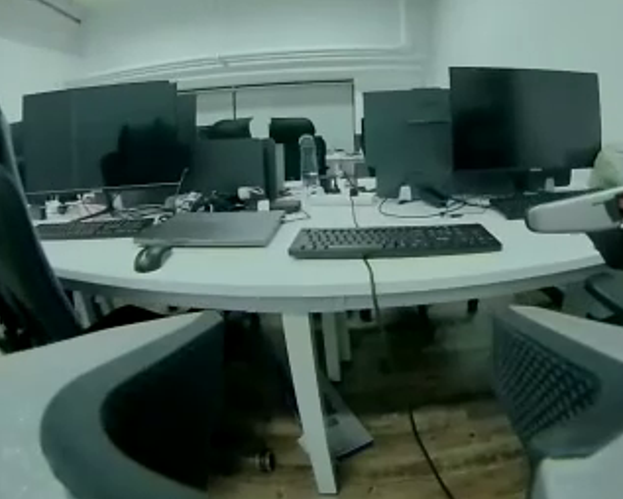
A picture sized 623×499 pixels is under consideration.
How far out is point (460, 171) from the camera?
2.805ft

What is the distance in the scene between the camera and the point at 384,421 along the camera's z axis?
110.8cm

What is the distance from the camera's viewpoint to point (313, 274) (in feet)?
1.832

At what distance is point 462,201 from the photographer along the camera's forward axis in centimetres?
90.8

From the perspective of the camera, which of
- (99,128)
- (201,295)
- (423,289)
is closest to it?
(423,289)

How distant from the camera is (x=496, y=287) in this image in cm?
49.0

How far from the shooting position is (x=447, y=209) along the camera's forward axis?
86.4 cm

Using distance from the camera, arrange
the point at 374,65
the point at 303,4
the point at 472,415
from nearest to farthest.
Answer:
the point at 472,415, the point at 303,4, the point at 374,65

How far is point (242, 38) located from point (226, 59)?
1.114 feet

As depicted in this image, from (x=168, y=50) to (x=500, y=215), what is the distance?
4243mm

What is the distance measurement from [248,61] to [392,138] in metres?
3.202

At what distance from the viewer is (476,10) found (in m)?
1.724

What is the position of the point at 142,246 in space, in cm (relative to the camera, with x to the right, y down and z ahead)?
(-43.0, 0.7, 74.1)

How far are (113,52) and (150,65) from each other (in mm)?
707

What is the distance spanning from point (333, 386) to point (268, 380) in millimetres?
318

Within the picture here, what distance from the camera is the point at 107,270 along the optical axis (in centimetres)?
61.3

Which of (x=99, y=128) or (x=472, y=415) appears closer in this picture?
(x=99, y=128)

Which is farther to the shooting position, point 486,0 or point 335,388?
point 486,0

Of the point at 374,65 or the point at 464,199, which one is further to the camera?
the point at 374,65

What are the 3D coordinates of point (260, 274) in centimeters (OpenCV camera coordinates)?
(-9.6, 4.7, 57.7)

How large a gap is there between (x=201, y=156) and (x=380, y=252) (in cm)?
76.9

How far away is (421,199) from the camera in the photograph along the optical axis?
1002 millimetres

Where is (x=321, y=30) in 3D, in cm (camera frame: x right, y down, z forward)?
(2.9, -256.2, 289.3)
